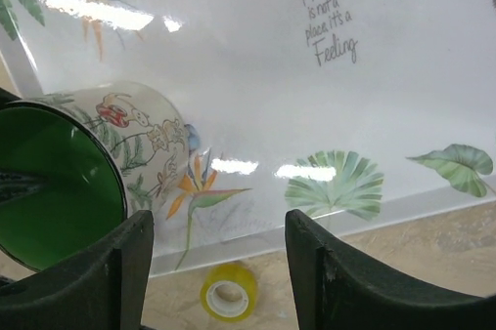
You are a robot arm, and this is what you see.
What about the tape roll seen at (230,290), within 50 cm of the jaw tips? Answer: Yes.
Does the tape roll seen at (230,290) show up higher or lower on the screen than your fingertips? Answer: Lower.
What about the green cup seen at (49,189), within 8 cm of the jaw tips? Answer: No.
